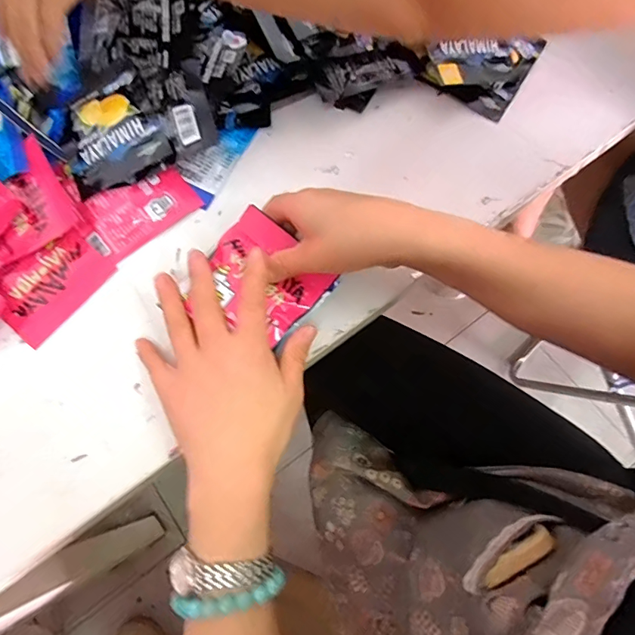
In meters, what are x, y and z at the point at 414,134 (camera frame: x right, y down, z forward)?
(0.087, -0.164, 0.408)

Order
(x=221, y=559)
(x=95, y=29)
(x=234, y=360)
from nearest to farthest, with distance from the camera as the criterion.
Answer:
(x=221, y=559), (x=234, y=360), (x=95, y=29)

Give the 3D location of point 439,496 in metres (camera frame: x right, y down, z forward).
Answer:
(0.124, 0.182, 0.463)

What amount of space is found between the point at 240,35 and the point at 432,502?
47.4cm

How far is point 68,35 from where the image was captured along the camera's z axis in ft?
1.409

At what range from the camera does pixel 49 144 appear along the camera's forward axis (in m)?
0.382

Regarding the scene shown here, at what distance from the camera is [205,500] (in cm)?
27.1

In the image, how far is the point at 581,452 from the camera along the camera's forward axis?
473mm

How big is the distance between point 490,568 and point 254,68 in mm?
466

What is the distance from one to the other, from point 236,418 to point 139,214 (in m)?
0.206

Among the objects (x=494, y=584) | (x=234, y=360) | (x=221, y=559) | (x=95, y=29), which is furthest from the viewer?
(x=95, y=29)

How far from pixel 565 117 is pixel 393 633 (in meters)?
0.506

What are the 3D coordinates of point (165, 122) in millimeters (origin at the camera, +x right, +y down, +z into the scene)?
(-126, -163, 378)

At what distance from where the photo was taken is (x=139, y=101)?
388 mm

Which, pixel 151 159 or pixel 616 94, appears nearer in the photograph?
pixel 151 159

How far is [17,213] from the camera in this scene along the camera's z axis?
36.7cm

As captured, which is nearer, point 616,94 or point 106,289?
point 106,289

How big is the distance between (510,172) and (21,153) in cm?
41.3

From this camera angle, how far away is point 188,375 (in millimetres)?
305

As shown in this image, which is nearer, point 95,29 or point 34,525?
point 34,525

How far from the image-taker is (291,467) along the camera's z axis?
1.061m

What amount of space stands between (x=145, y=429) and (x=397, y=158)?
0.308 meters

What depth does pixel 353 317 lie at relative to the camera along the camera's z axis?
0.357 metres
